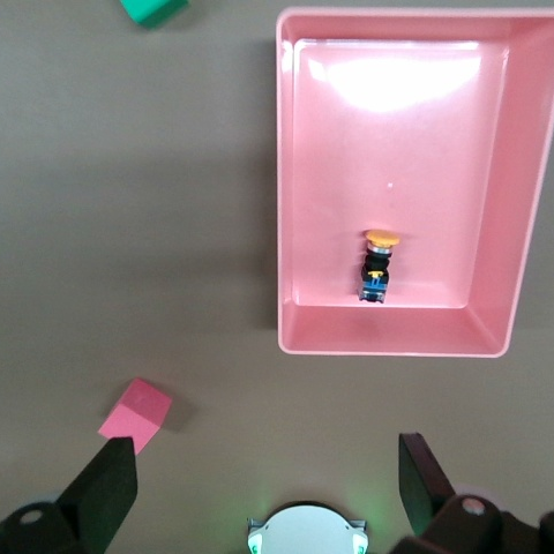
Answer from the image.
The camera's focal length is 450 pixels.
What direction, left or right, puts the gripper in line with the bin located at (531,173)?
right
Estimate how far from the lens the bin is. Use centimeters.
41.6 centimeters
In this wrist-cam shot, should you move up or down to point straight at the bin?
up
